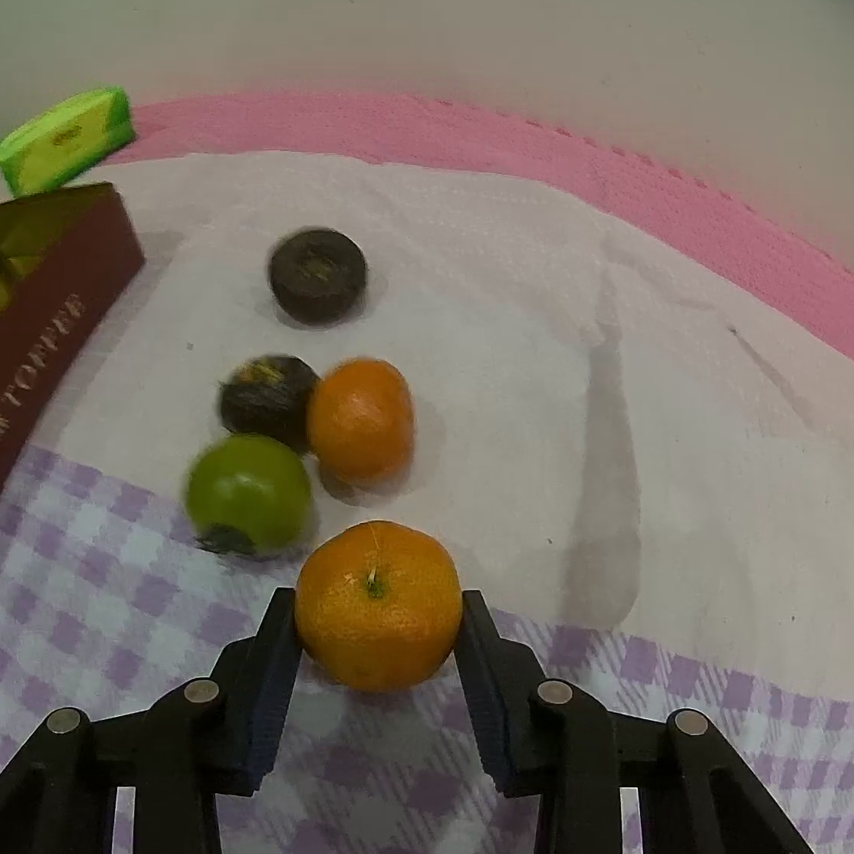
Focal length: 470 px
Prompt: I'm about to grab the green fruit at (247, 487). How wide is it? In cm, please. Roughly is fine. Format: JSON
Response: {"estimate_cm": 4}

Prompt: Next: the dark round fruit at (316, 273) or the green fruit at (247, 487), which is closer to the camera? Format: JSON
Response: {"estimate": "green fruit"}

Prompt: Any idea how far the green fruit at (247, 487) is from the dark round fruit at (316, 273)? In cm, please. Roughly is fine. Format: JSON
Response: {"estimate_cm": 11}

